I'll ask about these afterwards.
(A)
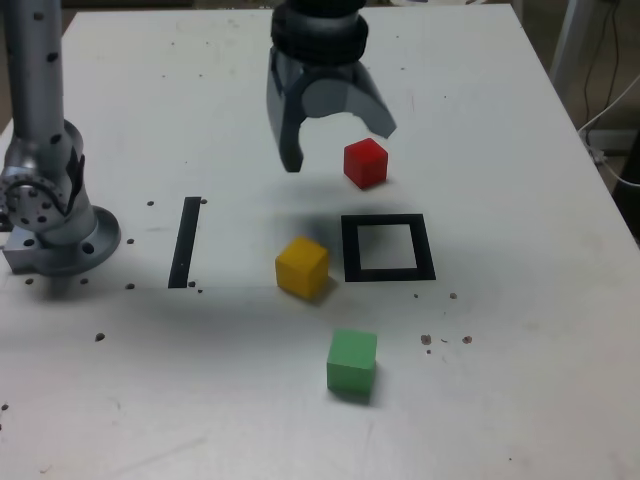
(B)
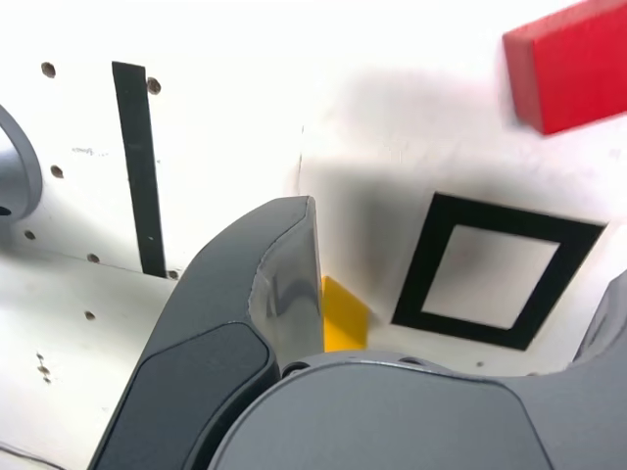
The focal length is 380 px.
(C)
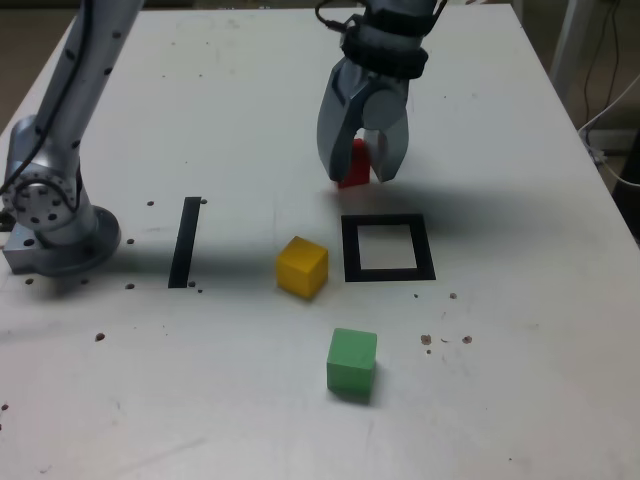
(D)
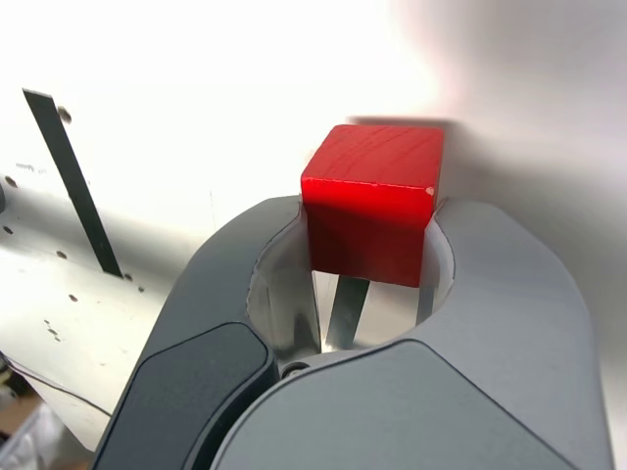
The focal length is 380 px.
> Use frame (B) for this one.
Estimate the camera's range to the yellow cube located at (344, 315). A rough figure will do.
It's 25 cm away.
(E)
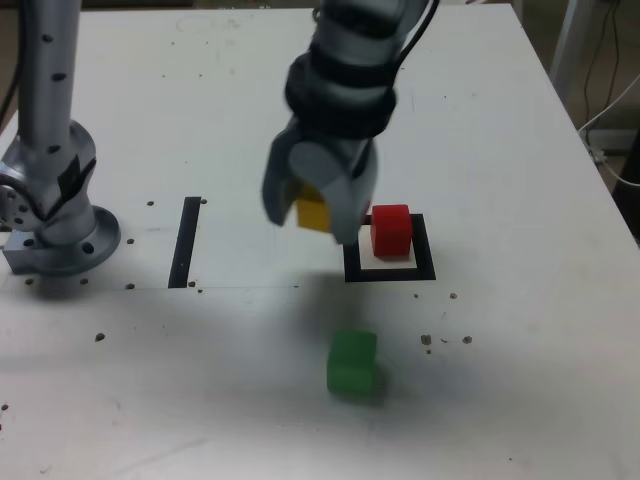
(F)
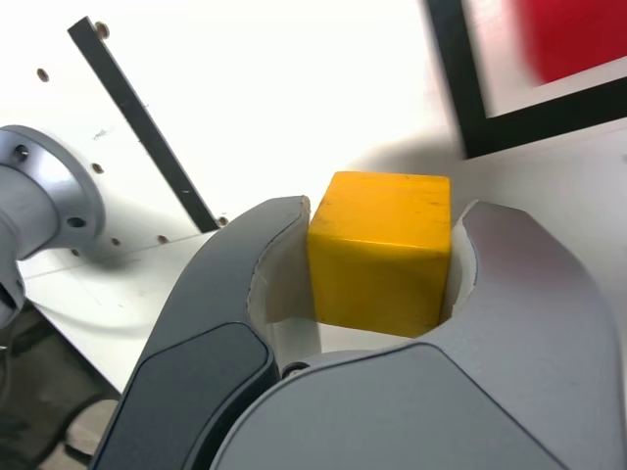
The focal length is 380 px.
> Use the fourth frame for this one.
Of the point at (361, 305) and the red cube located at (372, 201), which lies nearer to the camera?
Pretty sure it's the red cube located at (372, 201).
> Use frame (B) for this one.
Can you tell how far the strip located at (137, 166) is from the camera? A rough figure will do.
Estimated at 24 cm.
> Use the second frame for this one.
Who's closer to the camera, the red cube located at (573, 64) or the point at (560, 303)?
The red cube located at (573, 64).
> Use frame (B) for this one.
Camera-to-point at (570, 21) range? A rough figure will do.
Around 14 cm.
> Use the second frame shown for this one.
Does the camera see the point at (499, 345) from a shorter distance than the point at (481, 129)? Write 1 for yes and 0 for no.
0
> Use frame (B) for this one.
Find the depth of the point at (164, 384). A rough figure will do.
7 cm from the camera.
